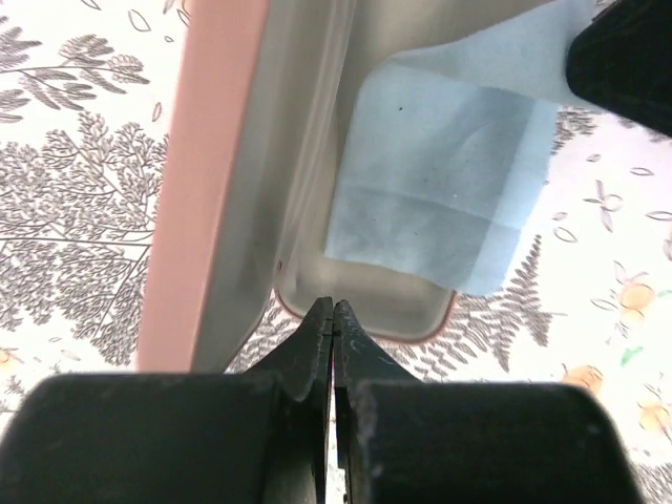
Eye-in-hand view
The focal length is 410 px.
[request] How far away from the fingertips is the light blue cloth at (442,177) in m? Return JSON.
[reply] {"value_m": 0.065}
